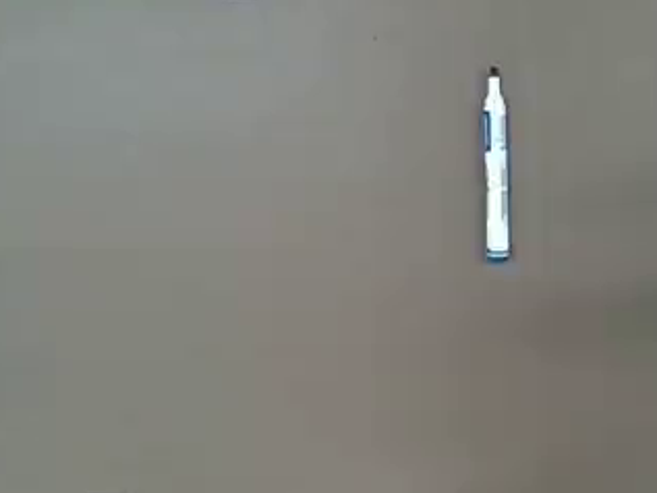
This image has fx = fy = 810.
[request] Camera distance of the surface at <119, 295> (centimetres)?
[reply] 62.3 cm.
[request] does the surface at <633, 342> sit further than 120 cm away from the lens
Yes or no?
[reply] No.
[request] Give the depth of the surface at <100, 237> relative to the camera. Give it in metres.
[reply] It's about 0.618 m away.
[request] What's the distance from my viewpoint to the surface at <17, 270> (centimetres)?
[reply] About 63.2 cm.
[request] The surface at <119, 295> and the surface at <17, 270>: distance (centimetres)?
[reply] roughly 8.0 cm
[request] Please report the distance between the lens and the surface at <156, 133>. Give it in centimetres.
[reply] Maybe 60.0 cm.
